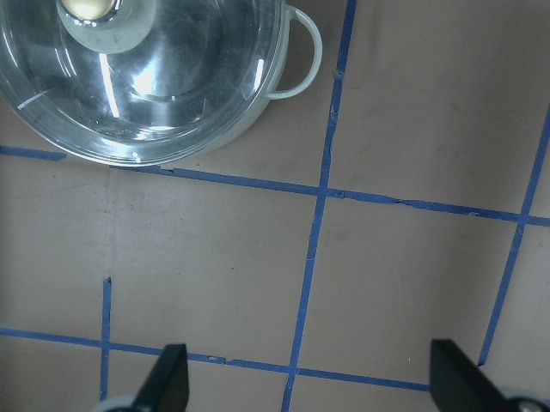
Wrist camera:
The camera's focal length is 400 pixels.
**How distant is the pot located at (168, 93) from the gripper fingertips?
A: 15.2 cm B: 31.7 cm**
B: 31.7 cm

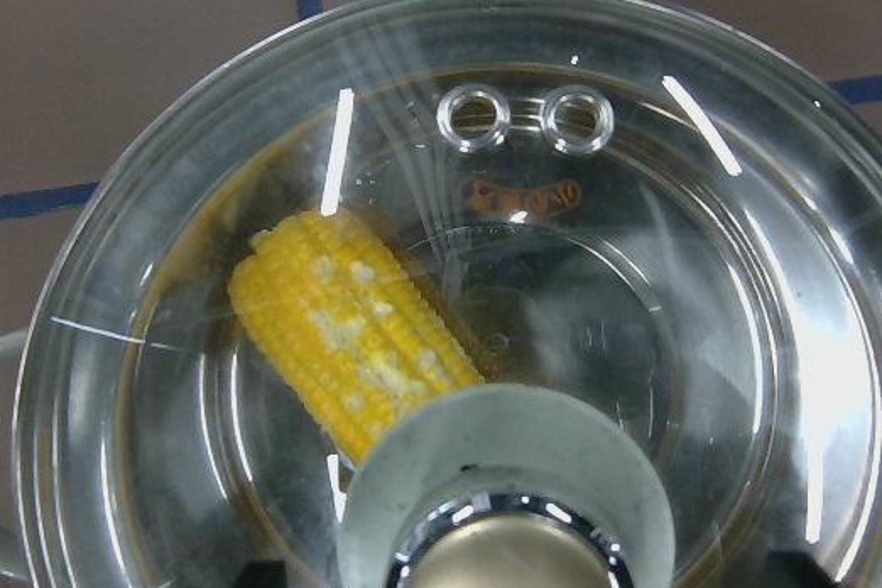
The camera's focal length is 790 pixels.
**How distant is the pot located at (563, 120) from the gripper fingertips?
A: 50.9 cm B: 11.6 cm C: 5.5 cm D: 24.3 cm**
B: 11.6 cm

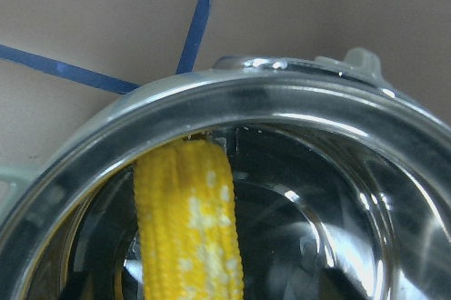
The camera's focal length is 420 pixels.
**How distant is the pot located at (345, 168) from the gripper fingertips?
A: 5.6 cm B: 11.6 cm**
B: 11.6 cm

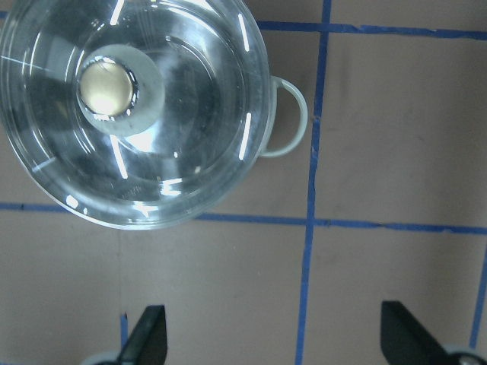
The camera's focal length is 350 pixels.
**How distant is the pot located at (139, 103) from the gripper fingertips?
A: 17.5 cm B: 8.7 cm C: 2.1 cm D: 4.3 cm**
A: 17.5 cm

